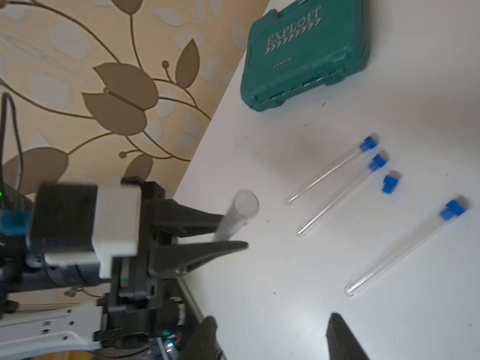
Q: I'm trying to aim at the tool case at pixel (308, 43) — tell me the sideways and up/down shift.
A: right 6.6 cm, then up 10.0 cm
Q: How far do I need to slide sideways to line up with the test tube at pixel (453, 209)?
A: right 20.0 cm
Q: What is the projected distance from the fingertips to the test tube at pixel (453, 209) along the approach direction?
A: roughly 17.2 cm
Q: What's the forward offset of the tool case from the fingertips along the tool axis?
A: roughly 40.8 cm
Q: Which way should I jog the tool to line it up with the blue stopper at pixel (368, 144), left or right?
A: right
